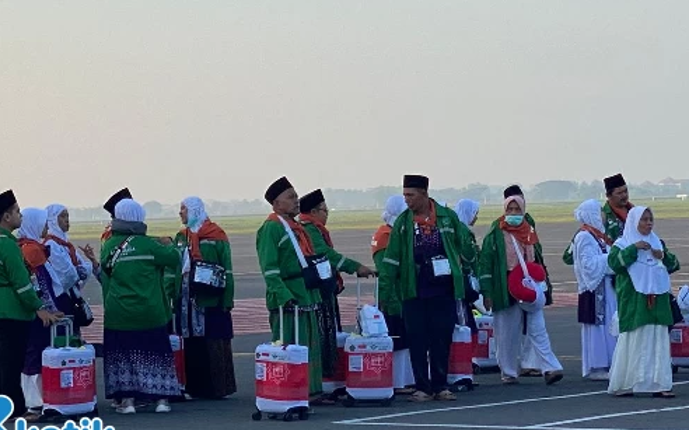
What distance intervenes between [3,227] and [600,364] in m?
6.18

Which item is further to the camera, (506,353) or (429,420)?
(506,353)

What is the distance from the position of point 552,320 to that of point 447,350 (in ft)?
31.9

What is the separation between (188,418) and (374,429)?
1.96m

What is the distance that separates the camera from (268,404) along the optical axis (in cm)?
1378

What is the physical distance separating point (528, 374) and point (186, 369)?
376 centimetres

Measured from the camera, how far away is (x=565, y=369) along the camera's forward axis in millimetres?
18075

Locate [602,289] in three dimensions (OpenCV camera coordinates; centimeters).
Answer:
(263, 75, 1705)

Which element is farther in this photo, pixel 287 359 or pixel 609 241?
pixel 609 241

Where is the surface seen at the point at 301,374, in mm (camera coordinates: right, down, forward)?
(-351, 1312, 13764)

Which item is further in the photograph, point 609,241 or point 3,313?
point 609,241

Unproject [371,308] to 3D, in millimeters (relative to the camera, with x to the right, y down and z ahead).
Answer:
(247, 847, 15128)

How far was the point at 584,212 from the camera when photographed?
16931mm

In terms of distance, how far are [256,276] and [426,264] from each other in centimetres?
2769

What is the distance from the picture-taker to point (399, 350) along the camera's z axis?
16.0 meters

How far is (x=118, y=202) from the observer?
15.5 metres

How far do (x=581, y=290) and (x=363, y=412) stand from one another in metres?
3.73

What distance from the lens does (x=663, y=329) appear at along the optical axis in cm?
1511

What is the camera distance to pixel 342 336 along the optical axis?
15352mm

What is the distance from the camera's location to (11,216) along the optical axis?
14256mm

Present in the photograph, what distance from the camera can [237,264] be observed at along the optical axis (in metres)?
52.5
